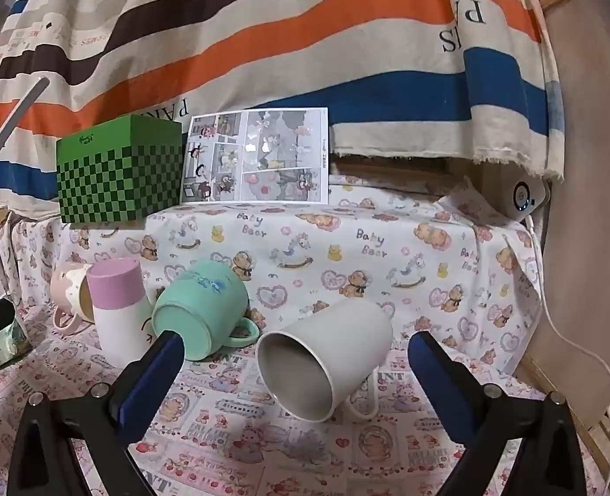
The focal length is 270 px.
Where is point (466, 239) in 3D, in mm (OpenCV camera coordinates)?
(192, -11, 279)

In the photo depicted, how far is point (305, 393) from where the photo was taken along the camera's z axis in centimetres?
22.6

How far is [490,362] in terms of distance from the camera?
31.8 cm

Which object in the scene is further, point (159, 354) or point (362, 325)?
point (362, 325)

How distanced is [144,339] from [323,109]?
15.92 inches

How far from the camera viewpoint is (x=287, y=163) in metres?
0.387

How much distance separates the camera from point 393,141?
1.006ft

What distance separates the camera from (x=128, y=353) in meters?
0.225

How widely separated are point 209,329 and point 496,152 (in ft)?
1.052

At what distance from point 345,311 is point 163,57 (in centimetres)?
46.7

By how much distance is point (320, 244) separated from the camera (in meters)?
0.292

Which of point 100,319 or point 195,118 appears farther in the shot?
point 195,118

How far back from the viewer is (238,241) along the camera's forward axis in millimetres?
300

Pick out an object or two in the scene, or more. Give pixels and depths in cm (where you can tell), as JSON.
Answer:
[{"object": "white cable", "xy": [577, 346]}, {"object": "white mug", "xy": [328, 354], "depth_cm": 17.8}]

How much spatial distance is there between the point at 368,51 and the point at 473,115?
16.5 cm

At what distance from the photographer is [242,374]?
0.822ft

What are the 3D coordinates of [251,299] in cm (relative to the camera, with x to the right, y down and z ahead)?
(-6.5, 6.3, 32.2)

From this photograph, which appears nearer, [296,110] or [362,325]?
[362,325]
